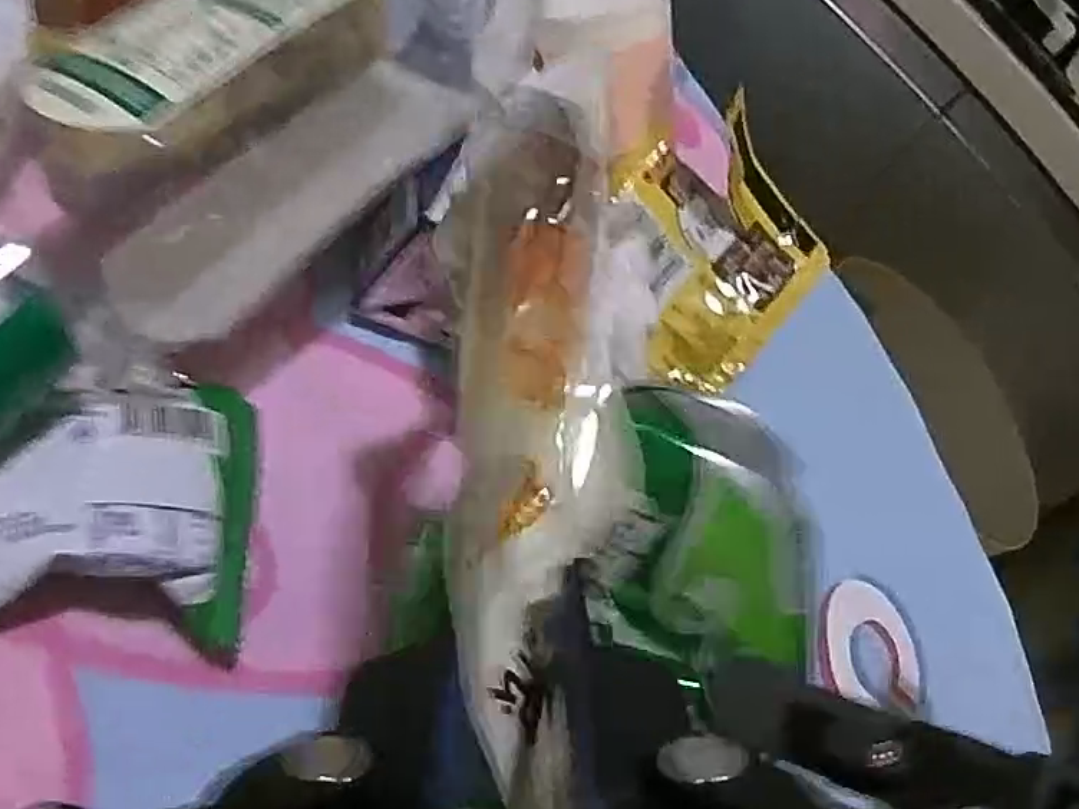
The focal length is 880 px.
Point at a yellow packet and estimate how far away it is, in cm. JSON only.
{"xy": [739, 260], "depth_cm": 29.9}
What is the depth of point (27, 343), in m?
0.15
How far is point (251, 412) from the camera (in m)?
0.20
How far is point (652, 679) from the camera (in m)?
0.10
